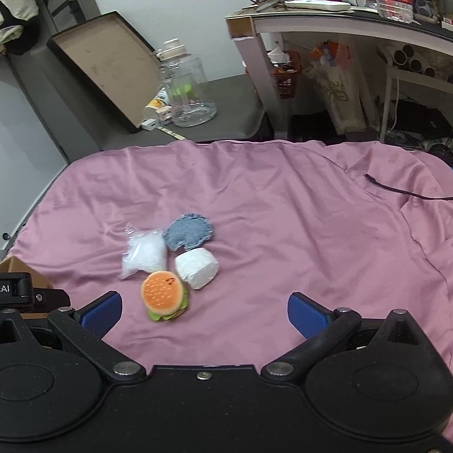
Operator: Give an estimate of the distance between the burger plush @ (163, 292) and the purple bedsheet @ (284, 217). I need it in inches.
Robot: Looks like 6.6 inches.
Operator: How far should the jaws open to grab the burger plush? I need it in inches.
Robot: Around 2.0 inches across.
